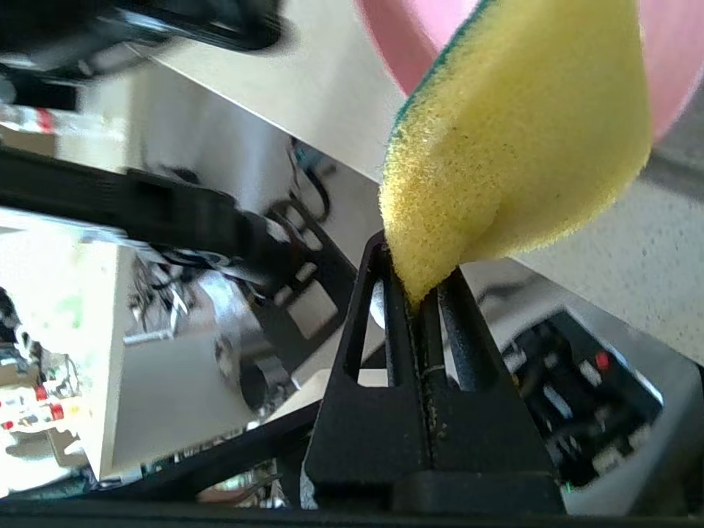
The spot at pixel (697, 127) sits forty-seven centimetres from the camera.
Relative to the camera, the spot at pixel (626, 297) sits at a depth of thirty-five centimetres.
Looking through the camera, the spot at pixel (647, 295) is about thirty-four centimetres away.
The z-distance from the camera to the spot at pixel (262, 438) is twenty-eight centimetres.
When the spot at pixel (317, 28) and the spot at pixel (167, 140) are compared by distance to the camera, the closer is the spot at pixel (317, 28).
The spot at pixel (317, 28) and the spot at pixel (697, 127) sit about forty-three centimetres from each other.
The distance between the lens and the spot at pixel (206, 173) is two hundred forty-nine centimetres.
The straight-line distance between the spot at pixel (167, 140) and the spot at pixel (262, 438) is two hundred eighty-five centimetres.
